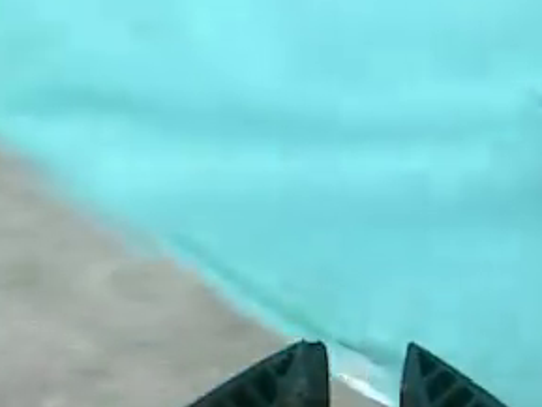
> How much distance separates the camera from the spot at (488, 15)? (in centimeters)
It's about 19.6 centimeters away.
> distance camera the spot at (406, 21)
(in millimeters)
Its depth is about 199 millimeters.
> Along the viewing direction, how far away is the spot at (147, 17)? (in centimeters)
Roughly 20.5 centimeters.
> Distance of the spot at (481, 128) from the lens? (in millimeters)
About 206 millimeters.
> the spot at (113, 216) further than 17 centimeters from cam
Yes.
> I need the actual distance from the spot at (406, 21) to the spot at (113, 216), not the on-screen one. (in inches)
About 3.5 inches apart.
